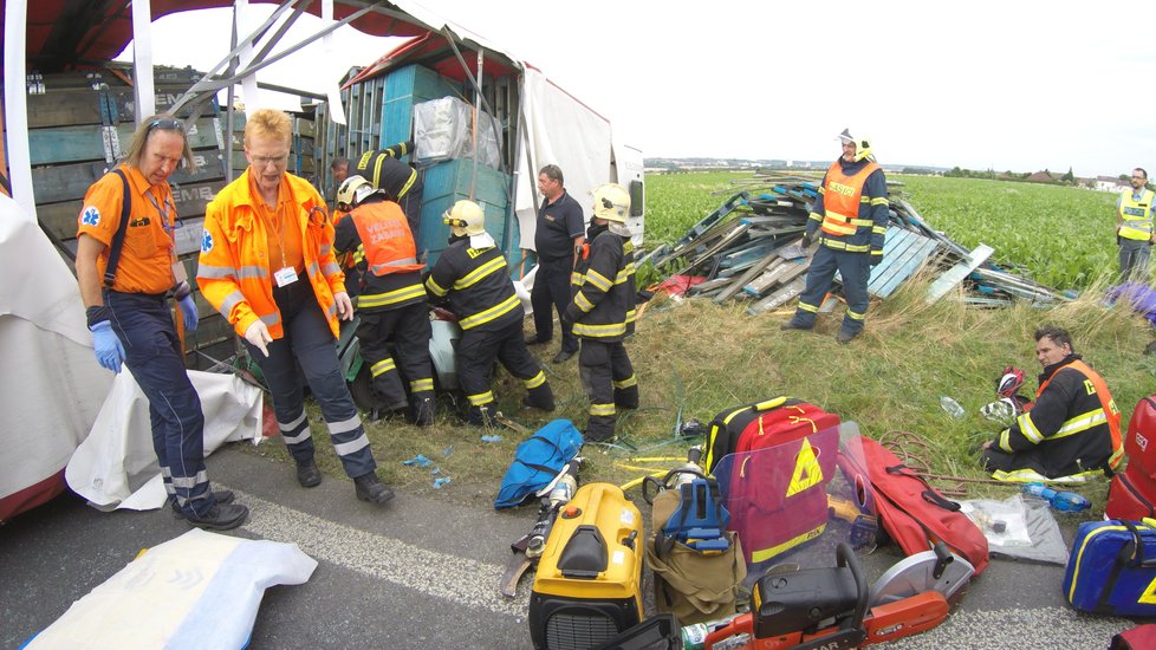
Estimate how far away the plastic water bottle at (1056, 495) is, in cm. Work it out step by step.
Edge pixels: (1021, 489), (1090, 507)
Actual size ≈ 41.4 cm
Size in pixels = sqrt((1090 - 1021)^2 + (507 - 489)^2) = 71 px
Focal length ≈ 670 px
Depth = focal length * actual size / size in pixels = 670 * 41.4 / 71 = 390.7 cm
